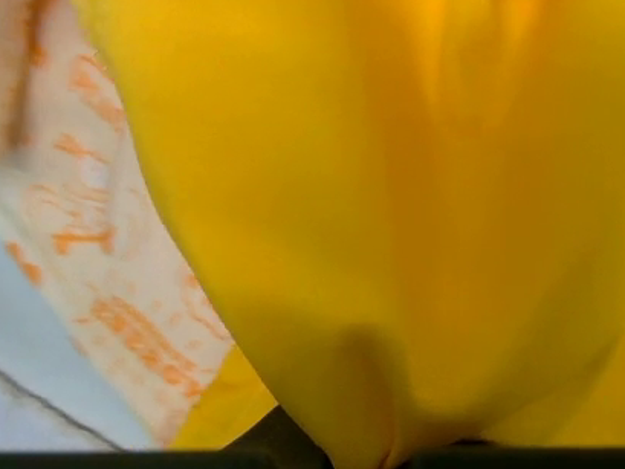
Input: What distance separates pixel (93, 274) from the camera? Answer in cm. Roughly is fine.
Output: Along the camera's viewing axis, pixel (93, 274) is 29 cm out.
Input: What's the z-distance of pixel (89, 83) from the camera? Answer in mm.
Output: The distance from the camera to pixel (89, 83) is 276 mm.
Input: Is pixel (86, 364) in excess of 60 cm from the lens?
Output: No
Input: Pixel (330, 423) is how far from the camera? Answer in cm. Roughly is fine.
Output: The distance from the camera to pixel (330, 423) is 8 cm.
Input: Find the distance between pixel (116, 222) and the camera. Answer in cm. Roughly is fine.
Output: Seen from the camera, pixel (116, 222) lies at a depth of 28 cm.
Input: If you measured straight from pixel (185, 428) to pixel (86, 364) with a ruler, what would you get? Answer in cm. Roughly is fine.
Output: In the real scene, pixel (185, 428) and pixel (86, 364) are separated by 7 cm, point to point.
